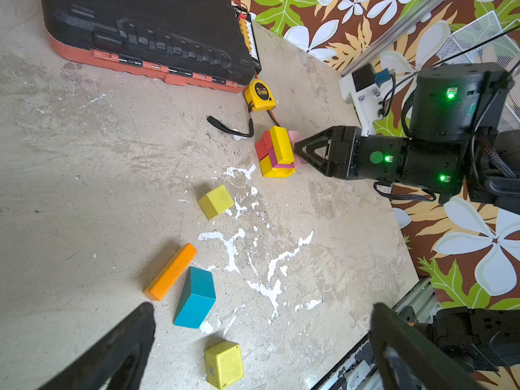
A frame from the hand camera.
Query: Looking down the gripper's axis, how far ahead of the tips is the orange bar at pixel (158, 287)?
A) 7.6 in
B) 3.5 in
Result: B
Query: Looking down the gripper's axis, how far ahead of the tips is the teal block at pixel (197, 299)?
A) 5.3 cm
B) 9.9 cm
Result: B
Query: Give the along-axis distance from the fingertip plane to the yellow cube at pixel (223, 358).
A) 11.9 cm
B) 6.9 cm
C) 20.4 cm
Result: B
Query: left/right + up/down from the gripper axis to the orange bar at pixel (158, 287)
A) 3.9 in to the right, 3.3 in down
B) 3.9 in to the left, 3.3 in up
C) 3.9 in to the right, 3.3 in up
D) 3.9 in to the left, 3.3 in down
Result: D
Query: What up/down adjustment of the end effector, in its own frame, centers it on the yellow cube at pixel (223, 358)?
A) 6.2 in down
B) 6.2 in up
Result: A
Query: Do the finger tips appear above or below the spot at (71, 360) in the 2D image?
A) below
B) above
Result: B
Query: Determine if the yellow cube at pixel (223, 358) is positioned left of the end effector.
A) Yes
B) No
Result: A
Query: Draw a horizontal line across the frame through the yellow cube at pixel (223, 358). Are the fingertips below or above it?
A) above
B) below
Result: A
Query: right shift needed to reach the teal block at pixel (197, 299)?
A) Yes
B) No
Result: B
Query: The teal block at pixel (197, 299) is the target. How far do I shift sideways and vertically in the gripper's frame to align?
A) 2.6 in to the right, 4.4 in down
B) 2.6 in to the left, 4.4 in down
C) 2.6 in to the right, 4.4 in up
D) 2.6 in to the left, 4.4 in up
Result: B
